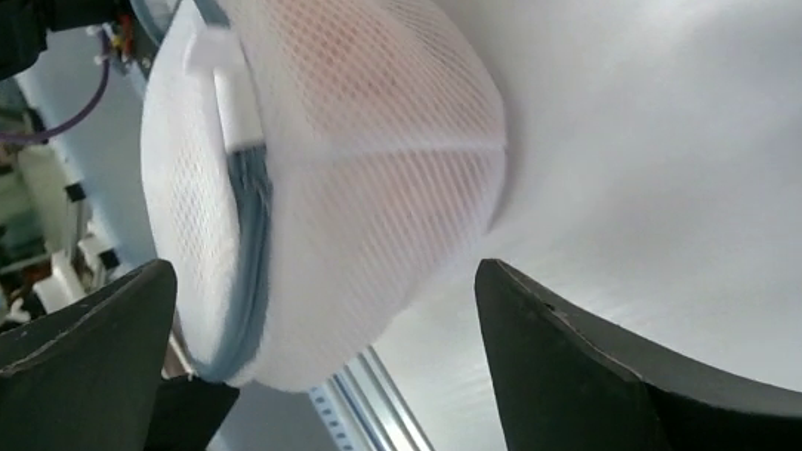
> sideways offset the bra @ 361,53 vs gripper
Just about 1.1 centimetres right.
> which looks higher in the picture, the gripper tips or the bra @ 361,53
In the picture, the bra @ 361,53 appears higher than the gripper tips.
